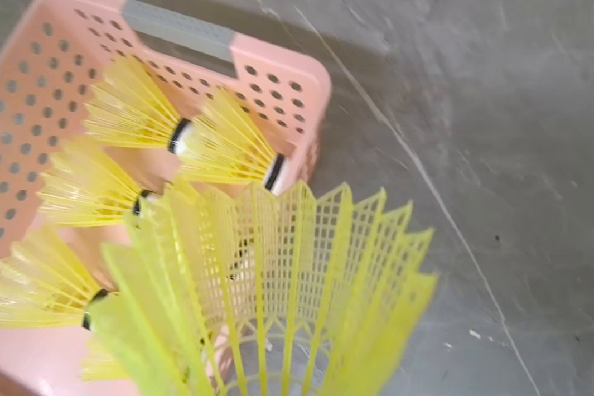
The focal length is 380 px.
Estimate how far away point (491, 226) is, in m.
0.249
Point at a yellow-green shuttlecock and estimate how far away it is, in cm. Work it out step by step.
Pixel: (45, 288)
Opposite edges: (5, 258), (64, 325)
Size in the image = √((64 - 5)² + (325 - 258)²) = 89 px
Real size ≈ 5.8 cm
Distance = focal length × real size / size in the image = 380 × 5.8 / 89 = 24.8 cm
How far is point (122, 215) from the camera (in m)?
0.262
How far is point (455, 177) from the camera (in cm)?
26.1
